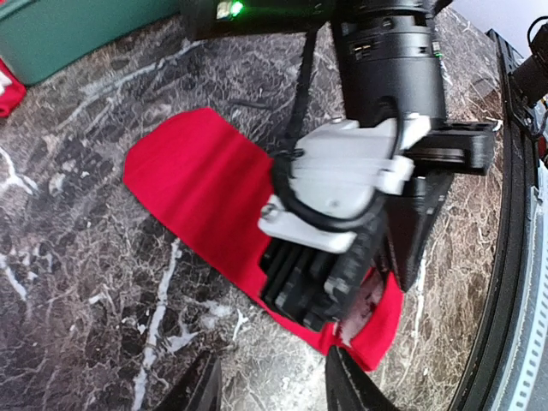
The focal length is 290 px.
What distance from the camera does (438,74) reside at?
0.110 m

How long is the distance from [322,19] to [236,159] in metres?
0.105

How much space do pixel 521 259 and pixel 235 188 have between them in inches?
11.41

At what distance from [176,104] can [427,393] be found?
0.281 m

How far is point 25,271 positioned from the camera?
14.0 centimetres

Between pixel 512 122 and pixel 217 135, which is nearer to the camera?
pixel 217 135

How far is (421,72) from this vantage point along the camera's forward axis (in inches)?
4.17

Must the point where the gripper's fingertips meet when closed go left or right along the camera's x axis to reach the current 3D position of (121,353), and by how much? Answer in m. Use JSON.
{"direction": "left", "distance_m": 0.085}

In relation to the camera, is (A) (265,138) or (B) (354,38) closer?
(B) (354,38)

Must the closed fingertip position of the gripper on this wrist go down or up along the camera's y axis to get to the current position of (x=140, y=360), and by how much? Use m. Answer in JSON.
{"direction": "down", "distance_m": 0.035}

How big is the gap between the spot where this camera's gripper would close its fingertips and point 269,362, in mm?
74

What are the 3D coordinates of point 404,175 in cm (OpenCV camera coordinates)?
(4.3, -1.0, 8.6)

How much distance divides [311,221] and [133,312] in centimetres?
12.1

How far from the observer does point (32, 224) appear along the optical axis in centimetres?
15.0

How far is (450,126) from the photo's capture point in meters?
0.114

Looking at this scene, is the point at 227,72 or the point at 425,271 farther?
the point at 227,72

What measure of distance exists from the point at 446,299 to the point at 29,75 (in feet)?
1.228

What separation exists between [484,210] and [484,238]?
2.9cm

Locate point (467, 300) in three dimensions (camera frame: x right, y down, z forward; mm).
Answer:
(163, 76, 192)

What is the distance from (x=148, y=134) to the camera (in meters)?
0.187

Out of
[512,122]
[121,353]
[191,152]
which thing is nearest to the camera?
[121,353]

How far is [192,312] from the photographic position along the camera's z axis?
0.512 feet

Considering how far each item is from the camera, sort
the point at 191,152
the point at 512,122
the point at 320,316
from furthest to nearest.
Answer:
1. the point at 512,122
2. the point at 191,152
3. the point at 320,316

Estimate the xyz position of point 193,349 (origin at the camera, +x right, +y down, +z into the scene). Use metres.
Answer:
(-0.041, 0.081, 0.149)

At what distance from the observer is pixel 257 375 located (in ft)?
0.494

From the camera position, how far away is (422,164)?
11.7 centimetres

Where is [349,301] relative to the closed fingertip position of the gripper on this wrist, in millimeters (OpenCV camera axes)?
(25, -20, 2)
